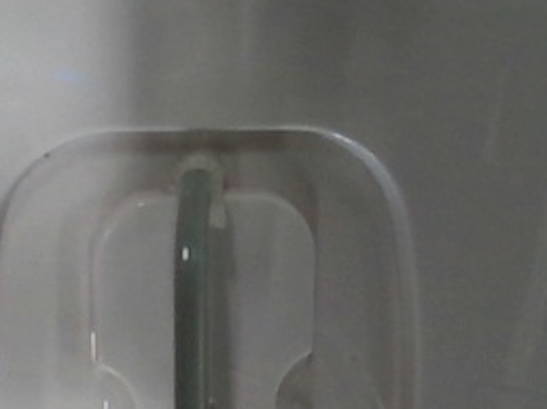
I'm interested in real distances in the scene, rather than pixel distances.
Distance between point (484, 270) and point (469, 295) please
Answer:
I get 0.7 cm.
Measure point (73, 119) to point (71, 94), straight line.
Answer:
Best guess: 0.6 cm.
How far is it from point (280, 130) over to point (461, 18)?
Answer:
roughly 5.0 cm
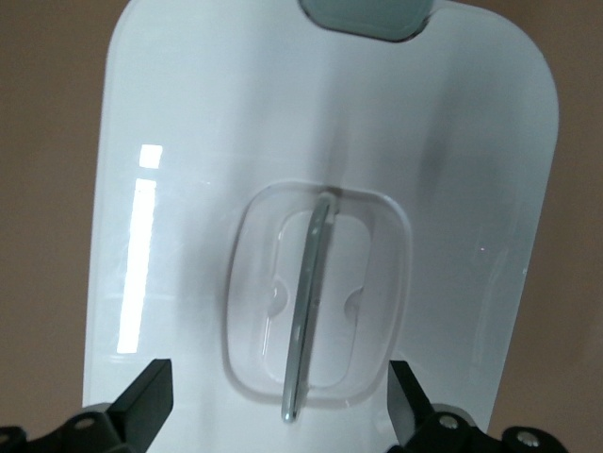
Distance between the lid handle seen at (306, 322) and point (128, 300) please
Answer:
I get 9.9 cm.
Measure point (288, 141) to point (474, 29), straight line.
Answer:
Best guess: 11.6 cm.
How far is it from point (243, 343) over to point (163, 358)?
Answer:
roughly 4.6 cm
